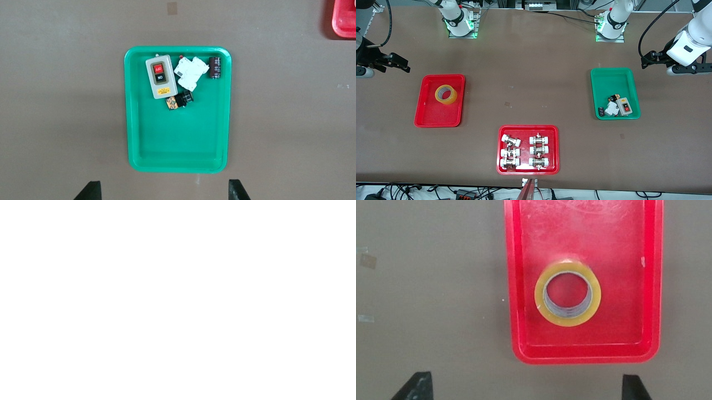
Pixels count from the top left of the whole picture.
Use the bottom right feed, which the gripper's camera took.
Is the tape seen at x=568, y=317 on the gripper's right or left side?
right

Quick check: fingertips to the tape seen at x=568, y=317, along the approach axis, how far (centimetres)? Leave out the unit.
38.1

